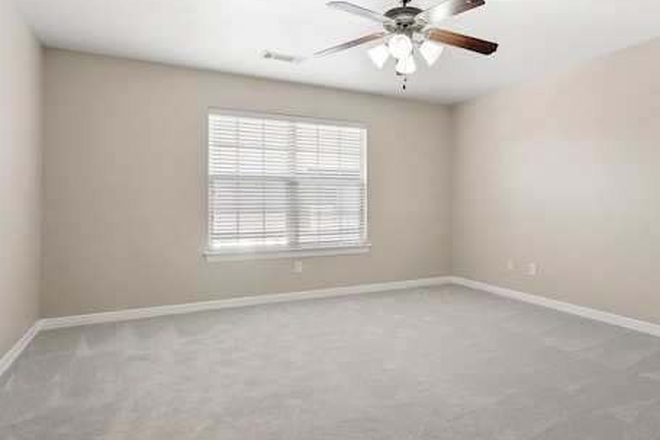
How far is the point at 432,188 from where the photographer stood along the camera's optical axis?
6103mm

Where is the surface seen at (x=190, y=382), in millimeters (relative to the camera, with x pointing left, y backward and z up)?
(850, -3012, -1004)

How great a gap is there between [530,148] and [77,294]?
15.9 feet

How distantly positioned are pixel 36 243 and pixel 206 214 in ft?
4.72

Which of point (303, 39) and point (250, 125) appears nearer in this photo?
point (303, 39)

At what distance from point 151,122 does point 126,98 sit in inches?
12.2

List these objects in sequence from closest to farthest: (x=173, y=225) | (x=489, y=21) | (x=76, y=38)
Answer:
(x=489, y=21), (x=76, y=38), (x=173, y=225)

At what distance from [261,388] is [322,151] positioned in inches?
127

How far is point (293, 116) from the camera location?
17.4 feet

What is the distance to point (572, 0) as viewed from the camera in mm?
2919

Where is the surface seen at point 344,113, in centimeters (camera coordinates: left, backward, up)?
(-19, -555, 132)

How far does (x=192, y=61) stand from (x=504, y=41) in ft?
9.89

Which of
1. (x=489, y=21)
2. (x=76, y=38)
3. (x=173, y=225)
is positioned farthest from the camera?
(x=173, y=225)

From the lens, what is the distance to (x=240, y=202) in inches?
201

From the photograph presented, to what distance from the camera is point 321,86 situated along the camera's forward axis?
540cm

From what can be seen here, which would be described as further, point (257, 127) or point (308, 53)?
point (257, 127)

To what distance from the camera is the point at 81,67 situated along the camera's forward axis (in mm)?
4475

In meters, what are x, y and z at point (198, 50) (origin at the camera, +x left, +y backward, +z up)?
(1.20, -4.27, 1.57)

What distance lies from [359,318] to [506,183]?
2445 millimetres

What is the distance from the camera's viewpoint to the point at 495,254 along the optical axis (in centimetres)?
544

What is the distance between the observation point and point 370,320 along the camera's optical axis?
4.36 m

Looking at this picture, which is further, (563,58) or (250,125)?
(250,125)

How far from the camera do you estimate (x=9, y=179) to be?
3.45 m
